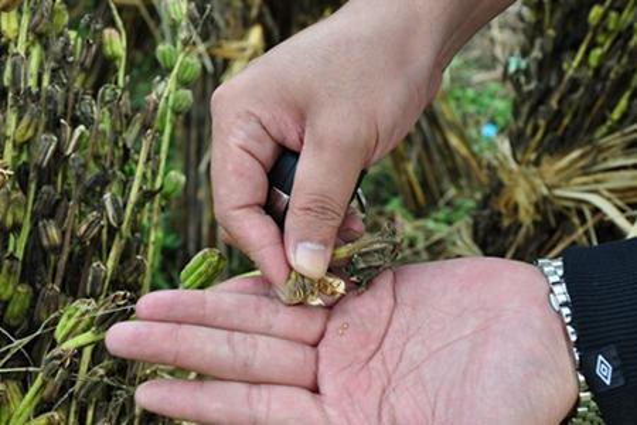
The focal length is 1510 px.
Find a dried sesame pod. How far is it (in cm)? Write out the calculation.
Pixel: (203, 269)
Endpoints: (181, 286), (222, 255)
Size in pixels = √((222 - 181)² + (286 - 255)²) = 51 px
Real size ≈ 2.1 cm
Distance from the camera = focal length · real size / size in pixels = 1510 · 2.1 / 51 = 62.2 cm
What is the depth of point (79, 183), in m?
0.59
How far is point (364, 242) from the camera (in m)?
0.66
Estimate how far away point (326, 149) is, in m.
0.64
